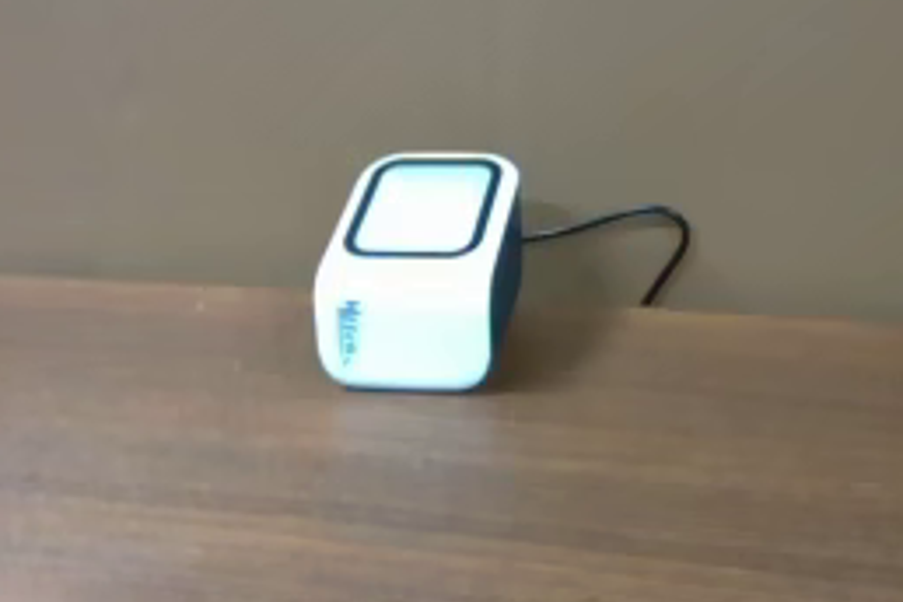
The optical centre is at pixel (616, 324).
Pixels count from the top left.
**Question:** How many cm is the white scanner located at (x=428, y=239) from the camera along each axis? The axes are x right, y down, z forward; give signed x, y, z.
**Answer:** (-9.4, -4.3, 57.0)

